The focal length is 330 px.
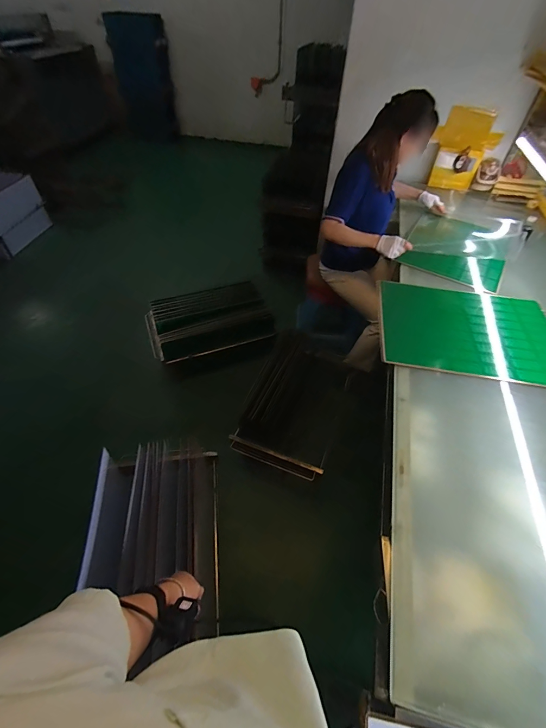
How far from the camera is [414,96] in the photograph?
114.3 cm

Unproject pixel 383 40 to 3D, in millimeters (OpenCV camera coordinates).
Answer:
(495, -1448, 1461)

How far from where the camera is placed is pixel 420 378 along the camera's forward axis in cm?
88.9

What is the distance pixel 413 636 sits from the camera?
549 mm

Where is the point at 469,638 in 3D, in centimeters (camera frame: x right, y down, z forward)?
(34.9, 48.9, 58.0)

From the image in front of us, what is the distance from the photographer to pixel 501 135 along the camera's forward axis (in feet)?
5.087

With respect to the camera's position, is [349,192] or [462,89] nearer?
[349,192]

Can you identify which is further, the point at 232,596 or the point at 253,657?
the point at 232,596

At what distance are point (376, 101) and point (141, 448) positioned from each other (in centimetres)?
192.8

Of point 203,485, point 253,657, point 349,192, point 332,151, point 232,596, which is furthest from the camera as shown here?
point 332,151

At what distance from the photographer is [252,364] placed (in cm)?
172.0

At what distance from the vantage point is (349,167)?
1285mm

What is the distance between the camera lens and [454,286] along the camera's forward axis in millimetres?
1189

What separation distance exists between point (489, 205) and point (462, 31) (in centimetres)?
74.1

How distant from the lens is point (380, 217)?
4.379 feet

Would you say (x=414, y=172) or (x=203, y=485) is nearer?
(x=203, y=485)

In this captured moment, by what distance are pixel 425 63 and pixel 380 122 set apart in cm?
65.1

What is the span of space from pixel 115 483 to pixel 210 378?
704mm

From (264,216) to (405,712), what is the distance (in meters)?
2.246

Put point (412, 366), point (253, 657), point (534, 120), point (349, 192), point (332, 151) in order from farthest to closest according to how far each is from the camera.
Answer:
point (332, 151) → point (534, 120) → point (349, 192) → point (412, 366) → point (253, 657)

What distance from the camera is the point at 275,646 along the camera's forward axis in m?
0.395

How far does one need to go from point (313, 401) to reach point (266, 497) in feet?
1.336

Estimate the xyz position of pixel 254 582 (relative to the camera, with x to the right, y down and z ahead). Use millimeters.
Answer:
(-57, 684, 1017)
